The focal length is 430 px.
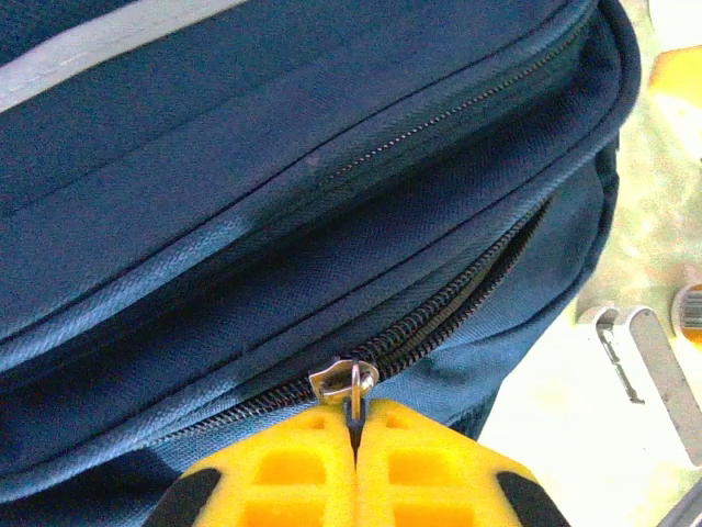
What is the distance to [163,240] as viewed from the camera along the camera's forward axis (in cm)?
8.3

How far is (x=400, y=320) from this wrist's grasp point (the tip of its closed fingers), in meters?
0.020

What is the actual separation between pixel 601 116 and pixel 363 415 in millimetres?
96

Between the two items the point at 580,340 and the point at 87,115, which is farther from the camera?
the point at 580,340

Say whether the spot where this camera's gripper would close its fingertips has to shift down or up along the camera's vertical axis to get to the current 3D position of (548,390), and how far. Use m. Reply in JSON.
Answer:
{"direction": "down", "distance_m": 0.050}

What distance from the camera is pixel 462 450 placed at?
0.228ft

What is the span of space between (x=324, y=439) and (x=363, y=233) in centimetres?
4.4

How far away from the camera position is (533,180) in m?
0.103

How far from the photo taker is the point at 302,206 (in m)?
0.091

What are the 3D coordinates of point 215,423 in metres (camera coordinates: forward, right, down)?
(0.090, -0.029, 0.034)

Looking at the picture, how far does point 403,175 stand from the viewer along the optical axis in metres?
0.100

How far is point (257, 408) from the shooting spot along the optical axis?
90mm

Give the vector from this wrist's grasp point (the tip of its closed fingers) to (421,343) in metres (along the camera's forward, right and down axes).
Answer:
(0.002, 0.015, -0.012)

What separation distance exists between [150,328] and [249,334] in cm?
2.1

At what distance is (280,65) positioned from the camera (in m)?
0.098

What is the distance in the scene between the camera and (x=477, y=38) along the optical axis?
10.0cm

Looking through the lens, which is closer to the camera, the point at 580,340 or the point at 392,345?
the point at 392,345

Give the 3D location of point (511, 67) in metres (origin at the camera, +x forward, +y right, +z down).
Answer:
(0.099, 0.037, -0.045)

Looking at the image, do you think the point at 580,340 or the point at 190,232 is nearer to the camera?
the point at 190,232

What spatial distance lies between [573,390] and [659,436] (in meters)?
0.053

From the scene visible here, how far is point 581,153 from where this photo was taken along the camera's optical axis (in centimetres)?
10.6

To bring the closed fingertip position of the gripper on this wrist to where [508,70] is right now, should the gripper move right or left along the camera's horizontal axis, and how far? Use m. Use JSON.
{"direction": "right", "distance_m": 0.035}

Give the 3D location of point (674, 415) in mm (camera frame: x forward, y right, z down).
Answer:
(248, 188, 89)

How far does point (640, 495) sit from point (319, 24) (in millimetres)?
342

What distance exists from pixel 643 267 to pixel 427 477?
310mm
